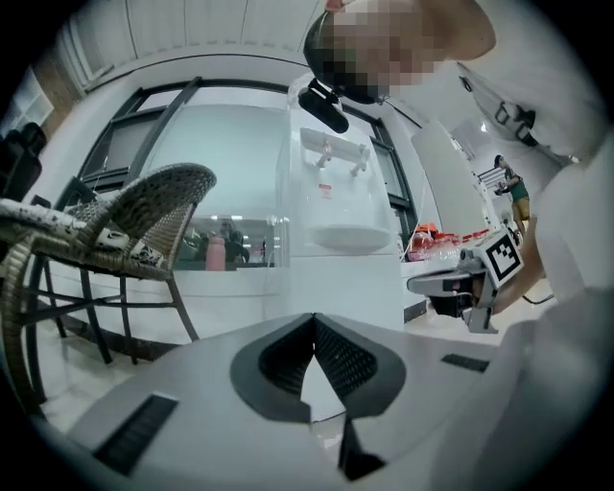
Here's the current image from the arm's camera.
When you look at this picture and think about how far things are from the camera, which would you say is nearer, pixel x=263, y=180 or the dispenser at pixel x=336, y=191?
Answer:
the dispenser at pixel x=336, y=191
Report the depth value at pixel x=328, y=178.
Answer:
35.8 cm
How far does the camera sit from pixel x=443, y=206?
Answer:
108.4 cm
